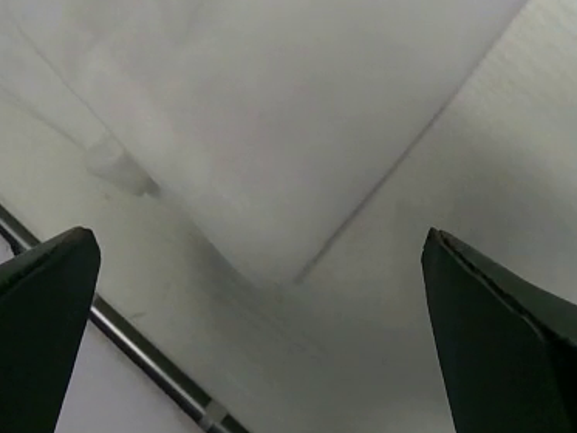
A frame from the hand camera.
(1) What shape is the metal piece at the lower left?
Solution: A long, straight rod
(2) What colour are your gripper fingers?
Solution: They are a very dark colour, close to black.
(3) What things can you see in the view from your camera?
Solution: I can see a thin white sheet or cloth, a pale surface, a shiny metal rod and two dark gripper fingers.
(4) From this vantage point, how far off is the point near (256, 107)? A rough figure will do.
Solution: Roughly 19cm.
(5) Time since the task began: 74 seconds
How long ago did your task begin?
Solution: The task began 74 seconds ago.
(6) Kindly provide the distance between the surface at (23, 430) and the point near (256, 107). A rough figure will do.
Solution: 11cm
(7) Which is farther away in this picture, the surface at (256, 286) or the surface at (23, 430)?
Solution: The surface at (256, 286) is the farther one.
